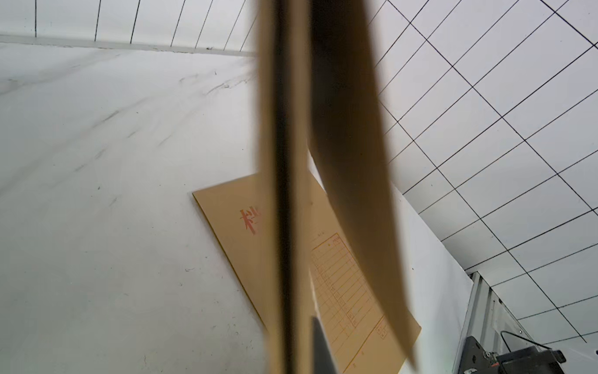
Operator: How far is the flat brown paper envelope at (232,219) from where the picture was taken in inches?
Robot: Around 16.0 inches
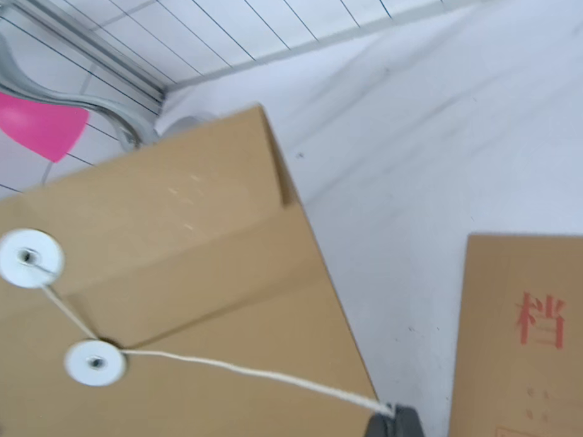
Operator: How far is the spot at pixel (326,135) from where the picture was taken in inches?
Robot: Around 21.6 inches
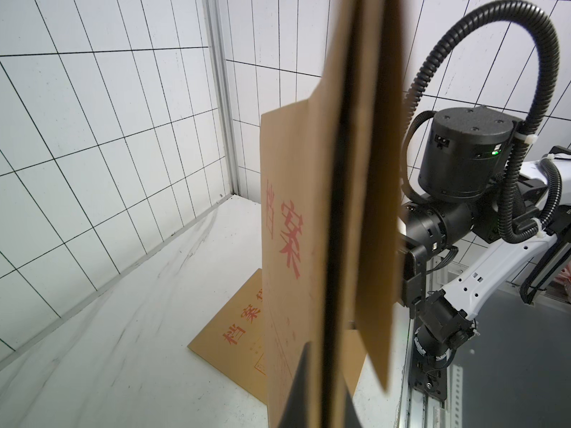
Operator: How far is the spot at pixel (490,220) from where the picture was taken in inches?
Robot: Around 8.6 inches
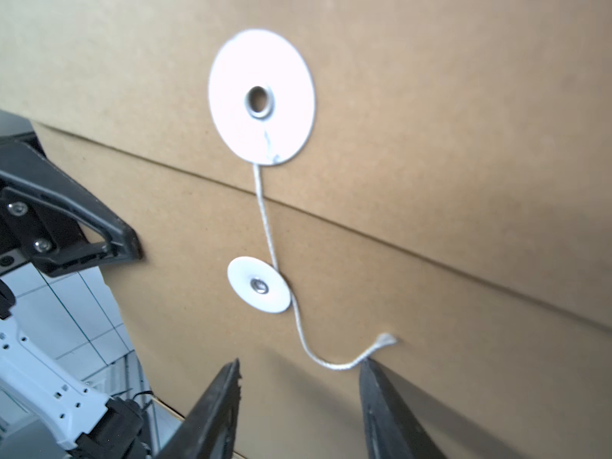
Operator: How far is the large disc at (261,97) from where the picture was taken in inches?
Robot: Around 2.5 inches
